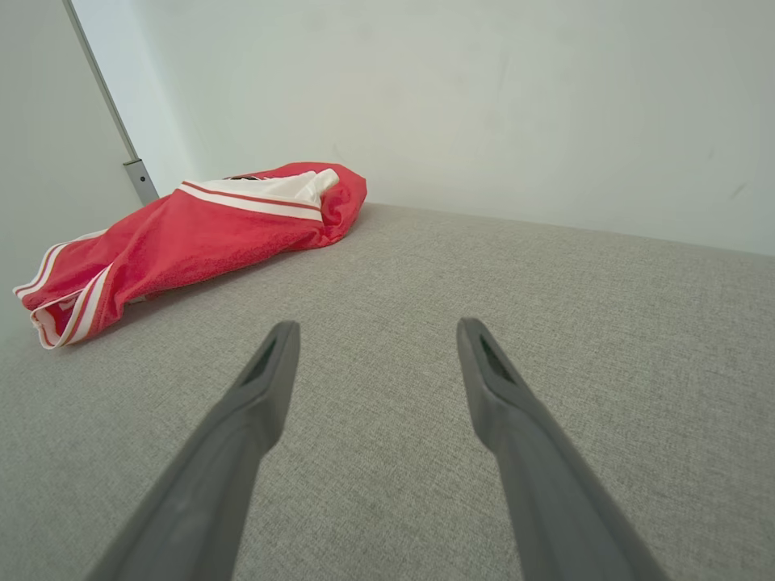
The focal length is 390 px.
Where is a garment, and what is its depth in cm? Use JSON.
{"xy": [198, 234], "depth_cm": 35.6}
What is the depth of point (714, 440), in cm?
15.9
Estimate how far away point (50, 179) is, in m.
0.80
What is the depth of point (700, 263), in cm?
26.7
